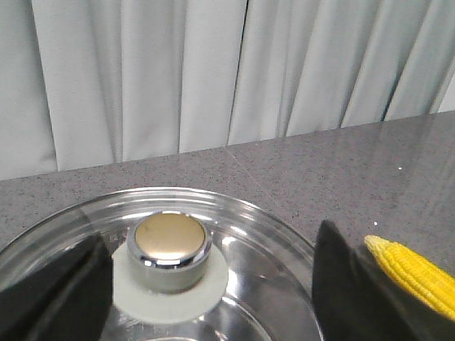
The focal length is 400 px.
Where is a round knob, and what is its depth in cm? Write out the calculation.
Pixel: (170, 243)
Endpoints: (131, 258), (210, 244)
Span in the image = √((210 - 131)² + (258 - 244)²) = 80 px
Actual span ≈ 4.2 cm
Depth = focal length × actual span / span in the image = 400 × 4.2 / 80 = 21.0 cm
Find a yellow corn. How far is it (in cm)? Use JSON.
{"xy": [420, 277], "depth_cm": 42.6}
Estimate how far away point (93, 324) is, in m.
0.10
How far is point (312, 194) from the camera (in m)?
0.61
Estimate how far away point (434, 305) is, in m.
0.41
